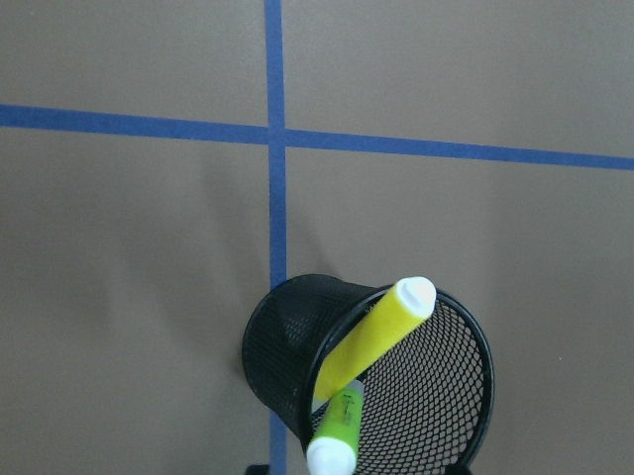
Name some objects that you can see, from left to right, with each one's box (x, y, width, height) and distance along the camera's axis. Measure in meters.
1. green marker: [306, 380, 58, 95]; 0.151 m
2. yellow marker: [313, 277, 123, 134]; 0.160 m

